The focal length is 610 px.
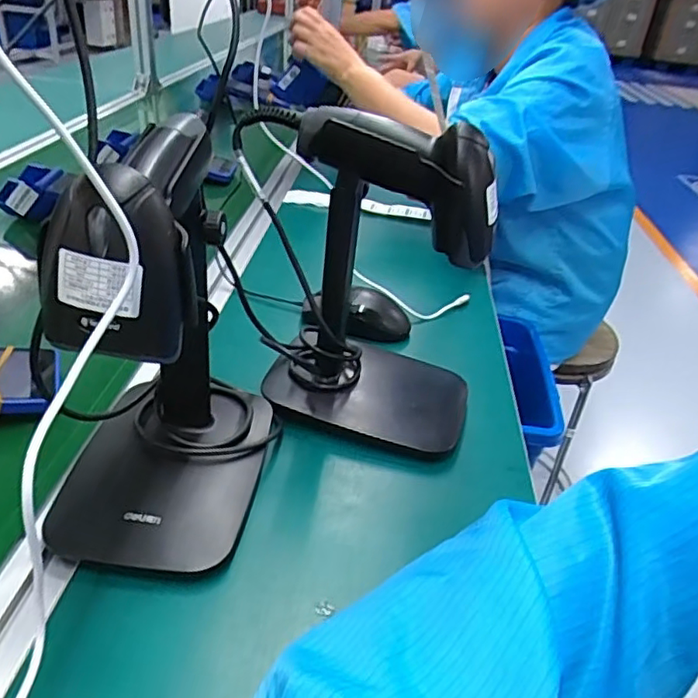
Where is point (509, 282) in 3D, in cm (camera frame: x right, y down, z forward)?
(27.8, -11.5, 106.6)

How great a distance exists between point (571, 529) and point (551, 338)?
31.75 inches

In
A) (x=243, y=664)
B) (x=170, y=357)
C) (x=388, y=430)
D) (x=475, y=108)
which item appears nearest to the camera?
(x=170, y=357)

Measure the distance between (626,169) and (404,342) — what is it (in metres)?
0.571

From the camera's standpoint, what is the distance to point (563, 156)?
0.897 metres

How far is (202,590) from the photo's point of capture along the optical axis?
369 millimetres

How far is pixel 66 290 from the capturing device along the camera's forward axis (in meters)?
0.281

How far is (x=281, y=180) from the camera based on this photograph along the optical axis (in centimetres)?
97.5

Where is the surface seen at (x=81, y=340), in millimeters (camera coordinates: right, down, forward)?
(-127, -4, 291)

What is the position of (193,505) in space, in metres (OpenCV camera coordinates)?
(-0.102, 0.102, 0.402)

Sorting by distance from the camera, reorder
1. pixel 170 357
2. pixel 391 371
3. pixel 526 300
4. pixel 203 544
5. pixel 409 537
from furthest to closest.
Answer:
pixel 526 300 → pixel 391 371 → pixel 409 537 → pixel 203 544 → pixel 170 357

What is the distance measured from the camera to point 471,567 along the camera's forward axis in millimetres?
331

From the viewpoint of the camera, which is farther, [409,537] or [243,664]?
[409,537]

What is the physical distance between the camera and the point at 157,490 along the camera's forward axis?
0.407 m

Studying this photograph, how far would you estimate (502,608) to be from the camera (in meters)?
0.300

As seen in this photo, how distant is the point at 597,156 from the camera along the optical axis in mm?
932

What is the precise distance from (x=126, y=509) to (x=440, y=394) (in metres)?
0.276

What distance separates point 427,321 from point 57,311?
0.444 metres

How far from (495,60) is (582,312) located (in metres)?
0.519

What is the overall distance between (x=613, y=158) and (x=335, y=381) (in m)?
0.678

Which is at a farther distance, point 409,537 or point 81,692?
point 409,537

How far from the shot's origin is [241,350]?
22.66 inches

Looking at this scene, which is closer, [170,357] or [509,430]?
[170,357]
